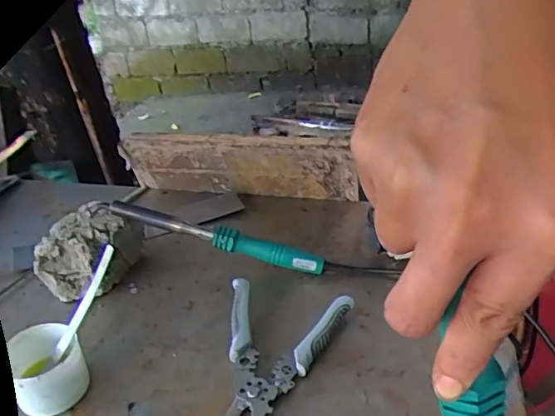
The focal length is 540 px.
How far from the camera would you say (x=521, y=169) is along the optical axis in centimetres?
16.0

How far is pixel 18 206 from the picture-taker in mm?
755

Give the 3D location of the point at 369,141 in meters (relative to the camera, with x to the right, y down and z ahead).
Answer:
(0.031, -0.023, 0.183)

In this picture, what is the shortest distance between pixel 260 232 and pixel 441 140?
0.522m

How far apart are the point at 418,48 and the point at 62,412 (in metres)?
0.441

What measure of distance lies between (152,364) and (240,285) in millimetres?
117

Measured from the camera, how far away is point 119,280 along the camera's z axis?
617mm

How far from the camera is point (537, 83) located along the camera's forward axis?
0.165 metres

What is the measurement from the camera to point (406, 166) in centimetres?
17.3

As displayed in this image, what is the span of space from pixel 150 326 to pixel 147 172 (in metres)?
0.279

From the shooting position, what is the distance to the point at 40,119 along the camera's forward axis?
1510 mm

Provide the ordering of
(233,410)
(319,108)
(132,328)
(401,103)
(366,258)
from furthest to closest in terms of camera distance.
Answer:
1. (319,108)
2. (366,258)
3. (132,328)
4. (233,410)
5. (401,103)

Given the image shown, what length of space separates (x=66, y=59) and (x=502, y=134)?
1522 mm

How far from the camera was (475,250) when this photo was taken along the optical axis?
0.170 meters

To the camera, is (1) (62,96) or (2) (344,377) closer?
(2) (344,377)

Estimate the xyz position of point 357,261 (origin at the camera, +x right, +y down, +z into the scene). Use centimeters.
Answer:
(9.3, 6.2, 62.4)

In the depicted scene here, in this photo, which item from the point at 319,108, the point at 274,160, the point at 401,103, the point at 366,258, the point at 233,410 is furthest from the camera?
the point at 319,108

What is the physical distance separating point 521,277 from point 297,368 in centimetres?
33.5

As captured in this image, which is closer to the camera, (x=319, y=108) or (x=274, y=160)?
(x=274, y=160)

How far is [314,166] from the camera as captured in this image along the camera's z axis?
2.294ft

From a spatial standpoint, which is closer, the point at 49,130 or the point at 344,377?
the point at 344,377

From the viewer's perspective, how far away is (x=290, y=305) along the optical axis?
1.883 ft

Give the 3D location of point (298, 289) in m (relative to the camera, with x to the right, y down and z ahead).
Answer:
(0.023, 0.091, 0.597)
